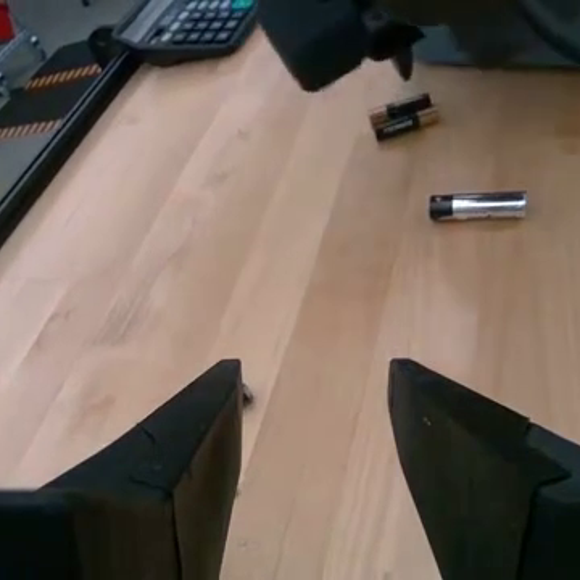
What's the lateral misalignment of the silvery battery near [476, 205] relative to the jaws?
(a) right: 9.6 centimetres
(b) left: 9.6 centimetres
(a) right: 9.6 centimetres
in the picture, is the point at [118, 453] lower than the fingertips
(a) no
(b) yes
(b) yes
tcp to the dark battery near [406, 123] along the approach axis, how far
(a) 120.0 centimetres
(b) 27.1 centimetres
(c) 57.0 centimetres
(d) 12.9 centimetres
(b) 27.1 centimetres
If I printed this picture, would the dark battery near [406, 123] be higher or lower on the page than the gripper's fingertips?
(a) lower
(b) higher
(b) higher
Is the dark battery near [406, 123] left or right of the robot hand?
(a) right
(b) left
(a) right
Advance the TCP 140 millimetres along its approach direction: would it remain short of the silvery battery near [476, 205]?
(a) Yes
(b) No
(a) Yes
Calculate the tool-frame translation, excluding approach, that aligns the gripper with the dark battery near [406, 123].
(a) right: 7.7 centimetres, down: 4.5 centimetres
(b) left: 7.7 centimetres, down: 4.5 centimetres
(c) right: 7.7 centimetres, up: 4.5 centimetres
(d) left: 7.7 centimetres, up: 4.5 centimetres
(c) right: 7.7 centimetres, up: 4.5 centimetres
